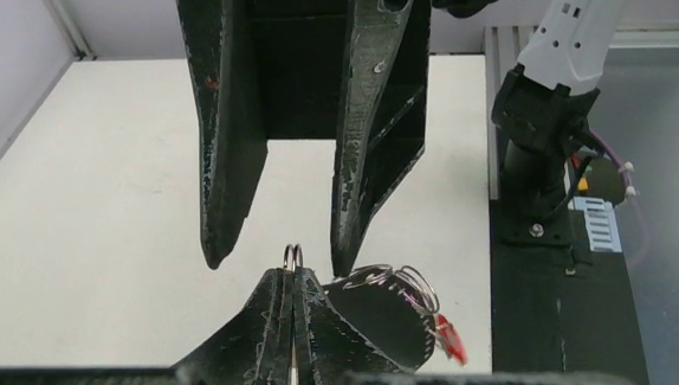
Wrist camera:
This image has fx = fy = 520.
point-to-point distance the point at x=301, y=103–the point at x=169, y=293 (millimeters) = 425
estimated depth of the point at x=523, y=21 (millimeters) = 796
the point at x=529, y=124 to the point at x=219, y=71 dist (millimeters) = 424
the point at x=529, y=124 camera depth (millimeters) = 514
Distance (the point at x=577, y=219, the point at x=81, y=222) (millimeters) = 594
